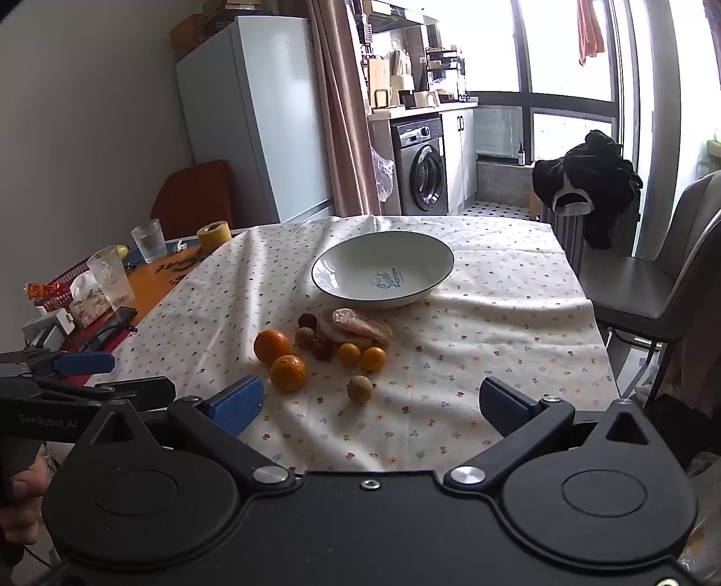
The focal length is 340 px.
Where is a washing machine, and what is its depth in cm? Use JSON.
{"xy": [419, 139], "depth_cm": 188.7}
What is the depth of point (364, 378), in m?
0.323
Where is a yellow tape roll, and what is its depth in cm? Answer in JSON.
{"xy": [214, 235], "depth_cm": 71.8}
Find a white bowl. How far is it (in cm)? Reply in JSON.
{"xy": [379, 269], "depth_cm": 52.8}
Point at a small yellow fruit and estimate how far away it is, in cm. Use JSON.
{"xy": [349, 353], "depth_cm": 36.2}
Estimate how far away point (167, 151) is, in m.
1.241
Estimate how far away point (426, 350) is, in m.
0.374
